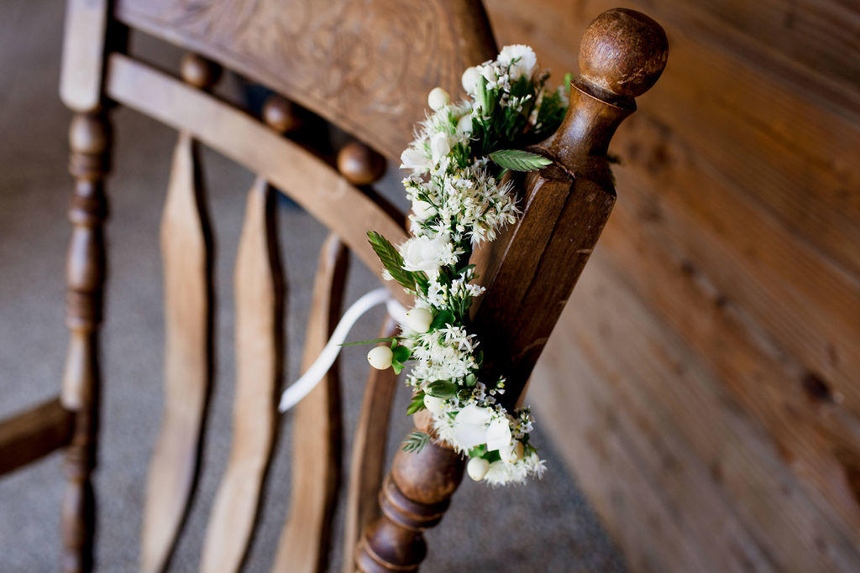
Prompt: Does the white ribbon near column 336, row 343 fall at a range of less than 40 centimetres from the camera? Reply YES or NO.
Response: NO

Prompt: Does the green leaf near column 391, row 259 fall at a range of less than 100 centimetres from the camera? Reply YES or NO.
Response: YES

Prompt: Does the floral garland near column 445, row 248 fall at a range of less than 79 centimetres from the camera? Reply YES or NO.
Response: YES

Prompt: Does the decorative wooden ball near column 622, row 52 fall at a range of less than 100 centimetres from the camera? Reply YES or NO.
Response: YES

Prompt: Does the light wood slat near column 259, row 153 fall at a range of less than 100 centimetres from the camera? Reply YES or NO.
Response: YES

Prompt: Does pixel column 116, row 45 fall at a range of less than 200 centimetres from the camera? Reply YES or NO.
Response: YES

